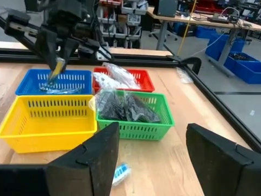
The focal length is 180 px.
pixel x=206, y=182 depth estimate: 7.9 centimetres
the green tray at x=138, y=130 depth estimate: 34.3 centimetres
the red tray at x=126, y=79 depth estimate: 44.7 centimetres
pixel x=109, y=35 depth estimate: 213.1 centimetres
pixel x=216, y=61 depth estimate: 302.4 centimetres
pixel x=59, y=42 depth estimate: 37.2 centimetres
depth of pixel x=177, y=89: 56.2 centimetres
